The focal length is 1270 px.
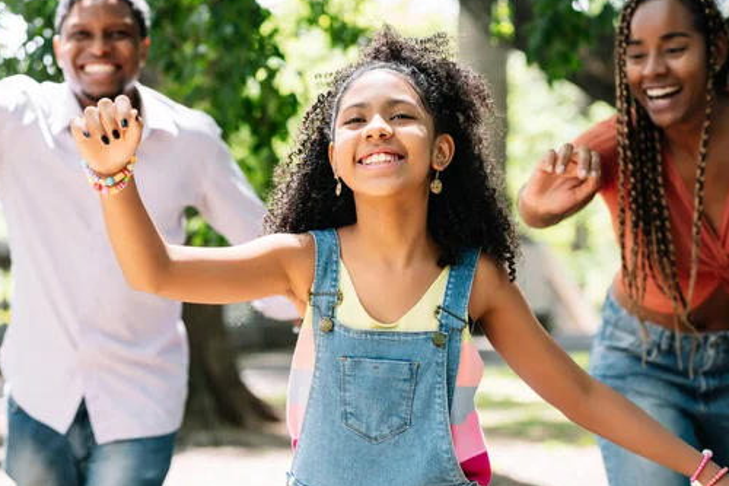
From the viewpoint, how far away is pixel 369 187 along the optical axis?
9.20 ft

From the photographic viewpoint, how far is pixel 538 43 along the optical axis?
6674 mm

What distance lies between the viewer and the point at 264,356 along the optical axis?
48.1 feet

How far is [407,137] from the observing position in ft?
9.37

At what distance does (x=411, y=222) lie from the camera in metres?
2.95

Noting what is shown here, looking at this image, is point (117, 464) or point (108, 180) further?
point (117, 464)

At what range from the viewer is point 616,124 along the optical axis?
377cm

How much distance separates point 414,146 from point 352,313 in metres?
0.40

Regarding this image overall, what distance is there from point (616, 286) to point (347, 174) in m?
1.32

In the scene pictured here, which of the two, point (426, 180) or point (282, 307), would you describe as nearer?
point (426, 180)

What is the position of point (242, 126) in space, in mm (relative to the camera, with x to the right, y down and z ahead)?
(-706, -676, 7385)

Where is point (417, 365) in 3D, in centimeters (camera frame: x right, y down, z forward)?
(12, 27, 277)

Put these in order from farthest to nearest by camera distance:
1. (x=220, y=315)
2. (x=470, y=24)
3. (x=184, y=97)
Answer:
(x=470, y=24)
(x=220, y=315)
(x=184, y=97)

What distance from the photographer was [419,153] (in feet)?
9.44

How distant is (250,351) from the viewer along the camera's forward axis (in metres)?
15.2

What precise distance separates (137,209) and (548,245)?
16.2 m

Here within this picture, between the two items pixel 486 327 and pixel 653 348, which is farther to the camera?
pixel 653 348

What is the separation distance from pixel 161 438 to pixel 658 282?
1.50m

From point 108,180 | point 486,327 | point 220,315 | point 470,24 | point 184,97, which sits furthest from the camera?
point 470,24

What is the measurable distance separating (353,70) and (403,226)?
435 mm

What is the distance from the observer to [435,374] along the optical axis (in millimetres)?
2775

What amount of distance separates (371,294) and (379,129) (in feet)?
1.22

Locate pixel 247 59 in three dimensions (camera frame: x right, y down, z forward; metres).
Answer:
(-0.56, -0.87, 6.05)
